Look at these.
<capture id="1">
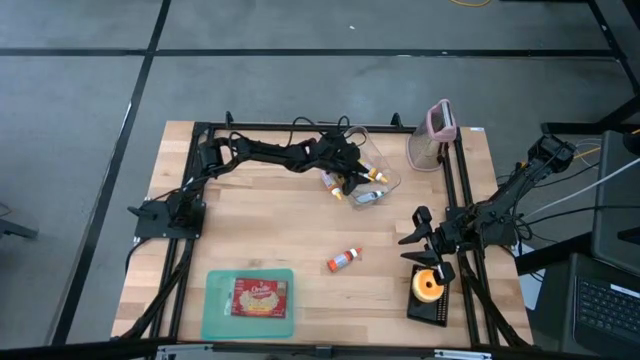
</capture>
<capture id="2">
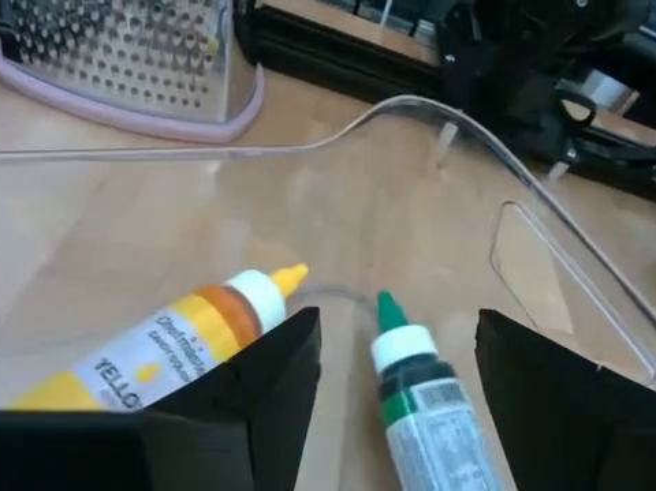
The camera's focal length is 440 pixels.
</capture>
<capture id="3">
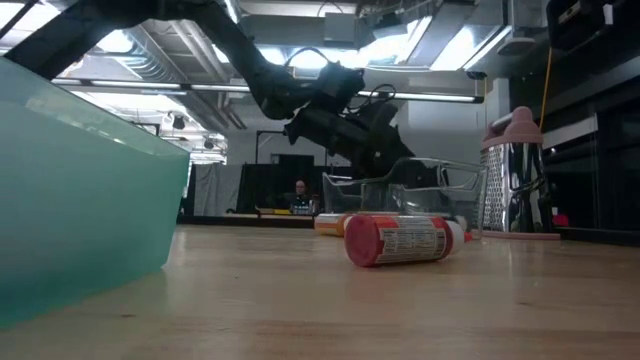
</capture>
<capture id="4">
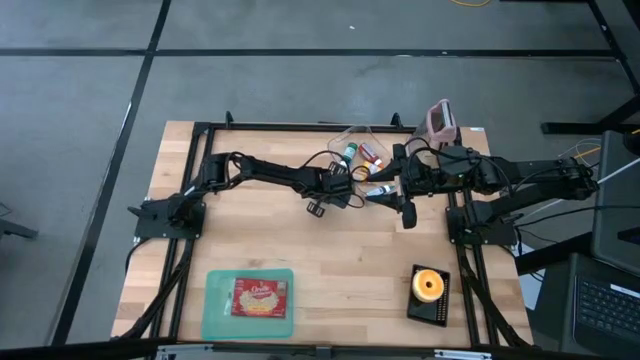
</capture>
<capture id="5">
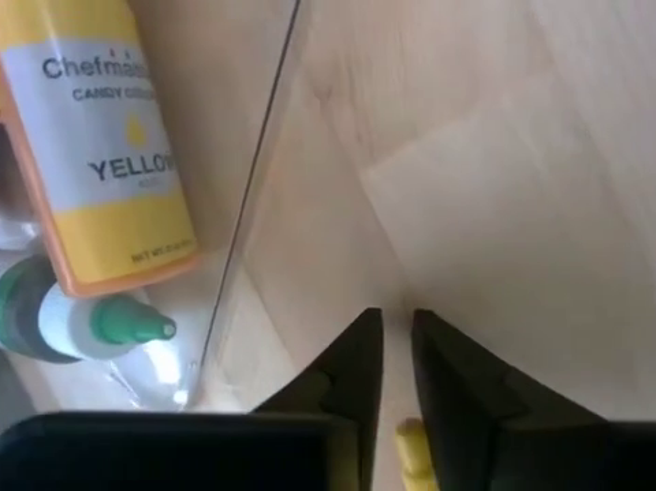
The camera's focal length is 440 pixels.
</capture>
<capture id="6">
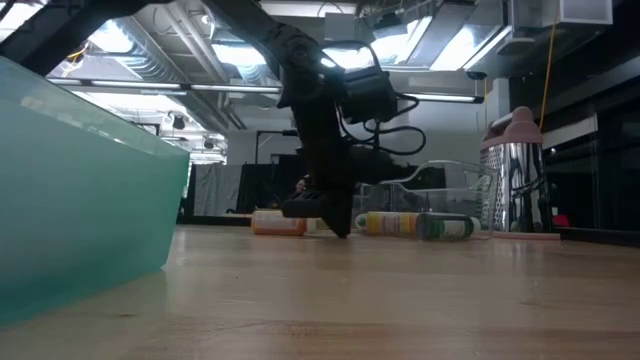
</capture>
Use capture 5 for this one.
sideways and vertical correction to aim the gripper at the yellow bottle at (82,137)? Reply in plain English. Lining up the fingers on the yellow bottle at (82,137) means moving them 64 mm to the left and 47 mm up.
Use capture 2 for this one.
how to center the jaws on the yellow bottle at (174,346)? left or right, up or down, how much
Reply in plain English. To point right at the yellow bottle at (174,346), I need to shift 73 mm to the left and 28 mm down.
